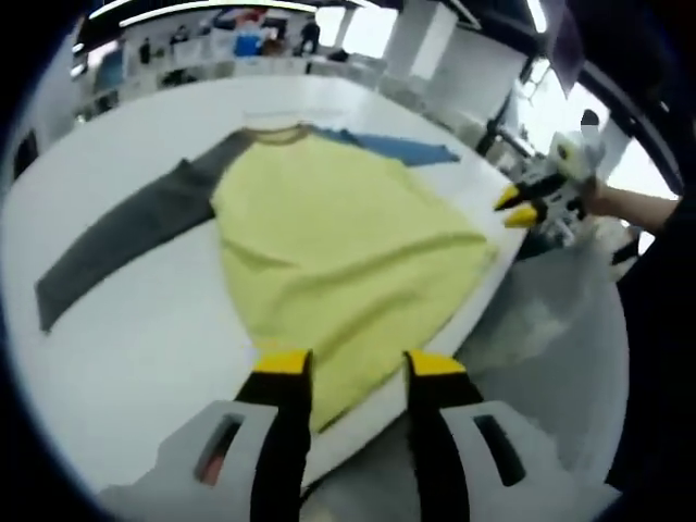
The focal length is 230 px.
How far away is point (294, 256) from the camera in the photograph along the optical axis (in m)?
0.218

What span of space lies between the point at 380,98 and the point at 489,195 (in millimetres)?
718

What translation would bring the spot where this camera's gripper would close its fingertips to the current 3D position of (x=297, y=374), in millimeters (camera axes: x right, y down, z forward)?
(-21, -3, -43)

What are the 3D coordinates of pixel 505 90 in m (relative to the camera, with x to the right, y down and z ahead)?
(2.787, -3.086, 2.824)

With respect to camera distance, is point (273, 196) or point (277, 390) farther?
point (273, 196)

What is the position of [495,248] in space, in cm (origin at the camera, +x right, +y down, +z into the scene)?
(23.4, -1.1, 34.0)

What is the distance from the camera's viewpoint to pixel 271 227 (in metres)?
0.232

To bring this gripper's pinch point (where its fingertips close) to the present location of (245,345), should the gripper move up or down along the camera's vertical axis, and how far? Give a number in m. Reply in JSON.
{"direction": "down", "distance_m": 0.020}

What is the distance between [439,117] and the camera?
404.2cm

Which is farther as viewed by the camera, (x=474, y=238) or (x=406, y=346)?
(x=474, y=238)

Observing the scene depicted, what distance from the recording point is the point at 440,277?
0.857ft

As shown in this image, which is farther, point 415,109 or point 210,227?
point 415,109

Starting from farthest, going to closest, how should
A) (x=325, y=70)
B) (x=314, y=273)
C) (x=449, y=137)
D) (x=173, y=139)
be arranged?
(x=325, y=70)
(x=449, y=137)
(x=173, y=139)
(x=314, y=273)

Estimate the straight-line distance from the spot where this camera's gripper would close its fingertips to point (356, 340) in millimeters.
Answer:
65

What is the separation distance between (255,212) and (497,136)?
3.527ft

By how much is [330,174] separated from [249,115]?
30.0 cm

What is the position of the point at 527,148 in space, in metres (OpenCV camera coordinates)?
(0.729, -0.454, 0.705)

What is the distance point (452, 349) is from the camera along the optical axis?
0.677 ft

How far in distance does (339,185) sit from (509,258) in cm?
31.2

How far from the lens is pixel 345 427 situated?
138 mm

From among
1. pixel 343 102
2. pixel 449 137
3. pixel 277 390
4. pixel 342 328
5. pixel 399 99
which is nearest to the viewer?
pixel 277 390

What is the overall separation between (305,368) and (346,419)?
0.318 feet

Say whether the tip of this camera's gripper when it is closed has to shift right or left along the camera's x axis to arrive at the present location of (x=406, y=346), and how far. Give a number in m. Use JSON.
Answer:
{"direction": "right", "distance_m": 0.047}

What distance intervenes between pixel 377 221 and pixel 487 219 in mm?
261

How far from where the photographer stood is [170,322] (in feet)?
0.463

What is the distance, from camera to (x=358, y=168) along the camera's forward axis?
36.5 centimetres

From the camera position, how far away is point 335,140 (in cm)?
41.4
